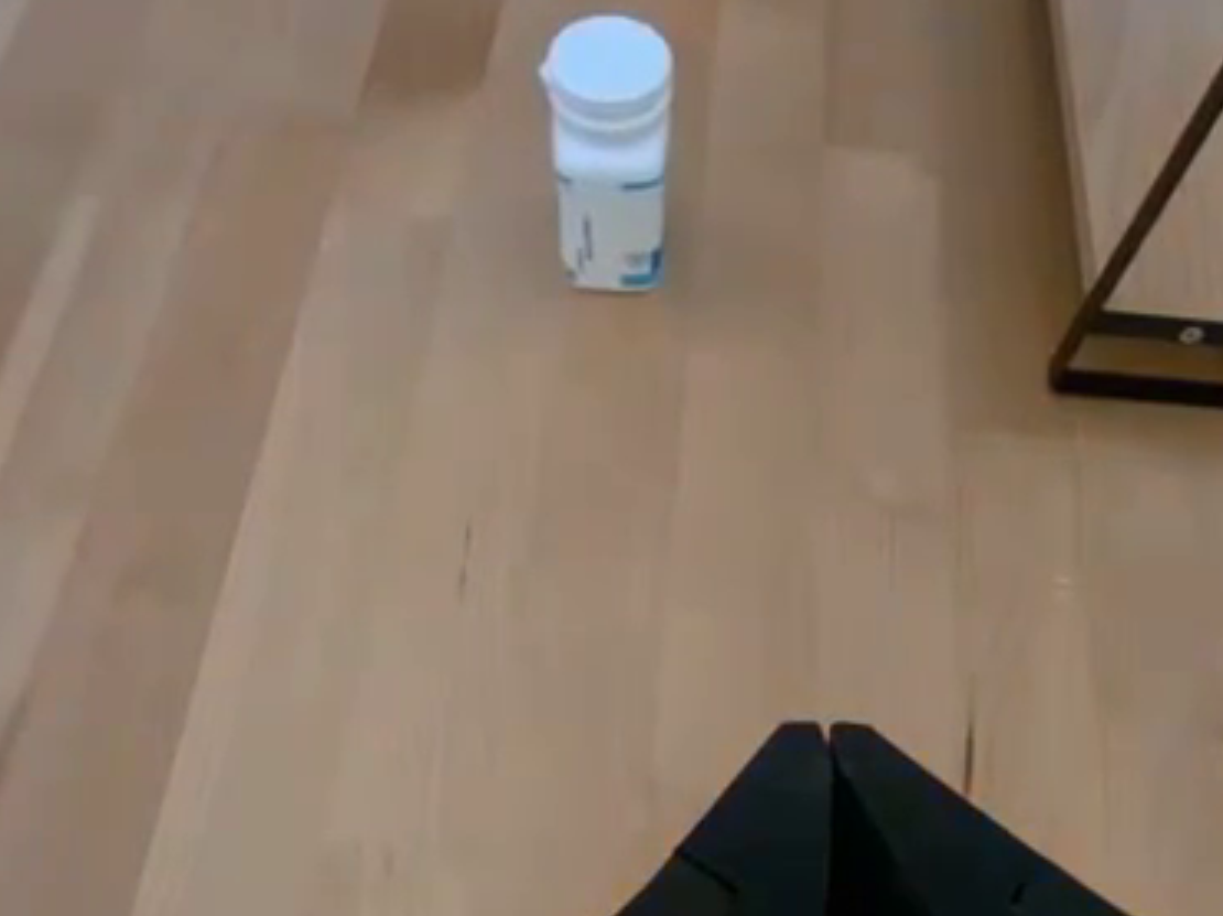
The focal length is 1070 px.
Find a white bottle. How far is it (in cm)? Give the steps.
Position in the image: (609, 61)
Endpoints: (553, 153), (666, 153)
Apparent size = 666 − 553 = 113 px
Physical size ≈ 3.6 cm
Distance = focal length × physical size ÷ apparent size = 1070 × 3.6 ÷ 113 = 34.1 cm
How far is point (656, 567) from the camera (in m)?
0.35
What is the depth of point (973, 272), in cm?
41.7
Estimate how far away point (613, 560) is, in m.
0.35
